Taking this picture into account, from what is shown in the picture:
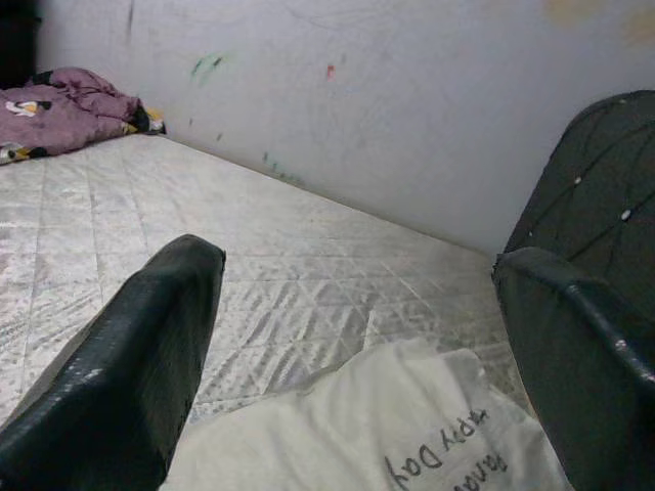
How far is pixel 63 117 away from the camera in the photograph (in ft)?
4.252

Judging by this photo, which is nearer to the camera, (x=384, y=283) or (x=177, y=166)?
(x=384, y=283)

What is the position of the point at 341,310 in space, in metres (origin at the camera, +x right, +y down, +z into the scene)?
(0.028, 0.144, 0.854)

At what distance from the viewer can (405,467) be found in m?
0.373

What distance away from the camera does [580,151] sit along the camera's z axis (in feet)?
3.145

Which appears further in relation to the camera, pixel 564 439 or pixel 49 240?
pixel 49 240

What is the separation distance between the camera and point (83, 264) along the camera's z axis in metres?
0.761

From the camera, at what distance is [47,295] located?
26.40 inches

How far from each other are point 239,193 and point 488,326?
30.27 inches

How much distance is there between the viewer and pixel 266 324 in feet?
2.468

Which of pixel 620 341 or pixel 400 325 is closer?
pixel 620 341

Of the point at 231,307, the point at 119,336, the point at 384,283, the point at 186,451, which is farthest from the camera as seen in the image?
the point at 384,283

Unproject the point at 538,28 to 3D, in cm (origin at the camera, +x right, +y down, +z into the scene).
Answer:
(55.2, -55.4, 108.7)

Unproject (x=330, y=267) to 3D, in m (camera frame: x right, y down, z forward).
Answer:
(0.006, 0.065, 0.996)

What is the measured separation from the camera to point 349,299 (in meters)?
0.897

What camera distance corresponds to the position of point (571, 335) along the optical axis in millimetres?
72

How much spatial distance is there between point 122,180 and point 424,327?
0.856 meters

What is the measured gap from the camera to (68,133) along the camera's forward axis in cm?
120.7

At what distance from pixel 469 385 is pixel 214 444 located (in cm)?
30.3

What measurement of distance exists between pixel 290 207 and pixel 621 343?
1.202 metres

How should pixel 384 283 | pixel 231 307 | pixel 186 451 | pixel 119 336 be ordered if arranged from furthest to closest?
pixel 384 283 → pixel 231 307 → pixel 186 451 → pixel 119 336

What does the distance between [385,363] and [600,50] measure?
103.7 centimetres

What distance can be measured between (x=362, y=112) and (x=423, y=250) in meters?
0.467
